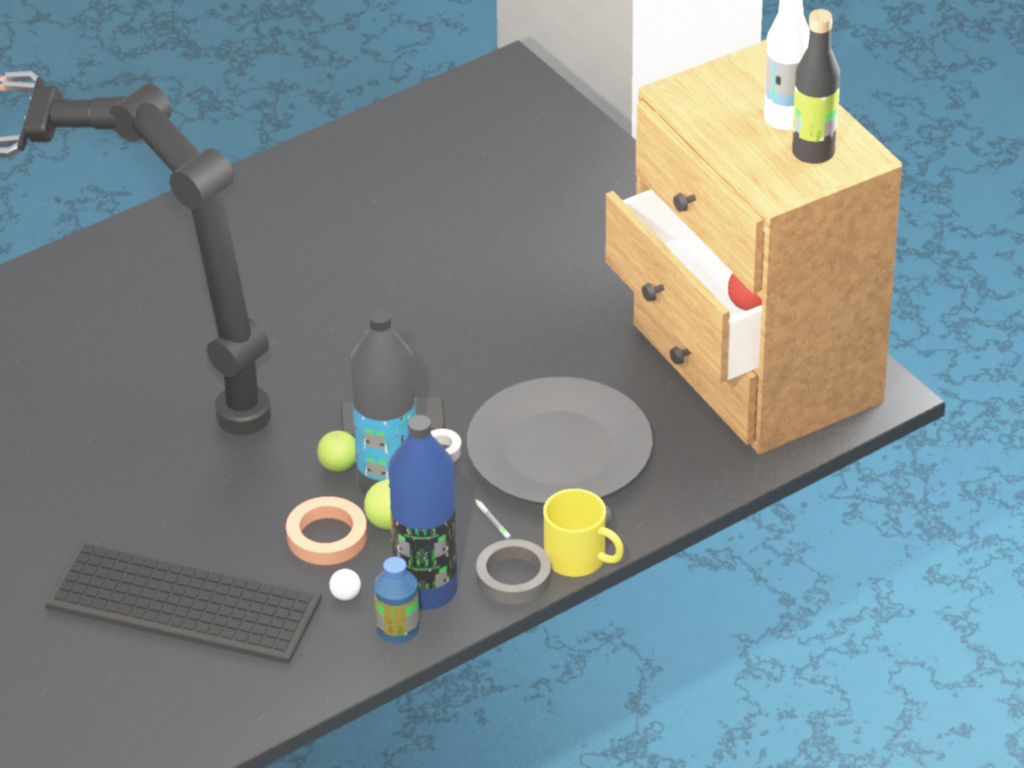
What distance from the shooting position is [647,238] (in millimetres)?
5241

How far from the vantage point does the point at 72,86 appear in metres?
7.21

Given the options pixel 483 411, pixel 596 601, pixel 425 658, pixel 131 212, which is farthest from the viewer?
pixel 596 601

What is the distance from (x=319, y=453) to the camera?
5277 mm

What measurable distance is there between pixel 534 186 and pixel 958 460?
1063 mm

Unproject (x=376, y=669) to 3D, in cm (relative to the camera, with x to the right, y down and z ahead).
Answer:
(-18.4, 38.7, 501.1)

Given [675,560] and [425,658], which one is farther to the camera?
[675,560]

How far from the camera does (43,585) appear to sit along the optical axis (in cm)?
513.7

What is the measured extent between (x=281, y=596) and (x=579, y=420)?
55.3cm

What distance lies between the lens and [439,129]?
5.88 m

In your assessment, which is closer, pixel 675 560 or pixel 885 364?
pixel 885 364

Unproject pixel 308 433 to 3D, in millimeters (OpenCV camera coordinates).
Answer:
(-295, 72, 5360)

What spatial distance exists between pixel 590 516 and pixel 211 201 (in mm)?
685

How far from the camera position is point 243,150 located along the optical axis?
277.89 inches

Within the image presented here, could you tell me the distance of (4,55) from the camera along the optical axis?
728.9 cm

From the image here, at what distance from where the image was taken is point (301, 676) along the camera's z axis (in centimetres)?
500.3

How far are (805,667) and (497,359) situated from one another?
906 millimetres
